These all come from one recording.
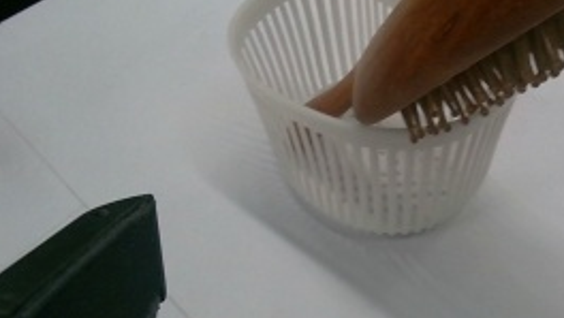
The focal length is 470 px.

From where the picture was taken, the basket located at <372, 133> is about 0.176 metres away.
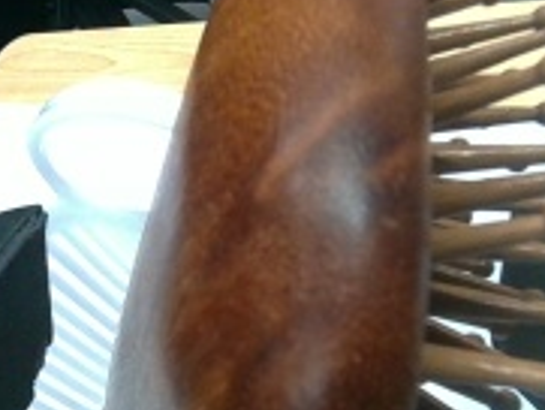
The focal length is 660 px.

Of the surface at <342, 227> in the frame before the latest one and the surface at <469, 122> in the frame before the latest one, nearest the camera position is the surface at <469, 122> in the frame before the latest one.
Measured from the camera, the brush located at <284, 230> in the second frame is 0.062 metres away.
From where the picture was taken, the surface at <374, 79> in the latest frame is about 0.062 metres away.
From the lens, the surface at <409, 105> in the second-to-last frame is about 0.158 metres away.
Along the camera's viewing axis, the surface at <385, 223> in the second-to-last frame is 0.233 metres out.
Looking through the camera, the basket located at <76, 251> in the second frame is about 0.220 metres away.
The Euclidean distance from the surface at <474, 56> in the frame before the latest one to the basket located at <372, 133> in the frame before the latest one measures 0.057 metres.
